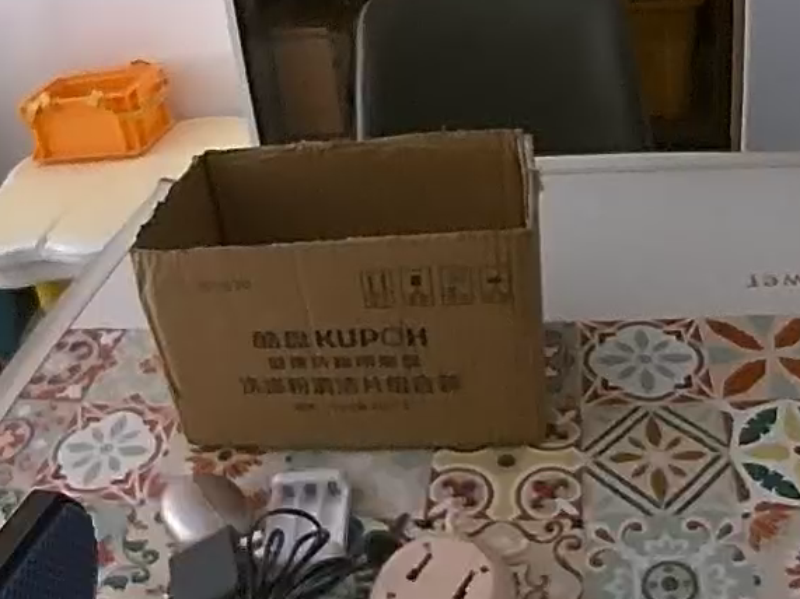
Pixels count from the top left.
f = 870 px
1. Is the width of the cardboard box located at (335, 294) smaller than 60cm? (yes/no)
Yes
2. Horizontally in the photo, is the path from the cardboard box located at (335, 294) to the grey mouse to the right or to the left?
Left
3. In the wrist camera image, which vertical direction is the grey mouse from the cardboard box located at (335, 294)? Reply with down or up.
Down
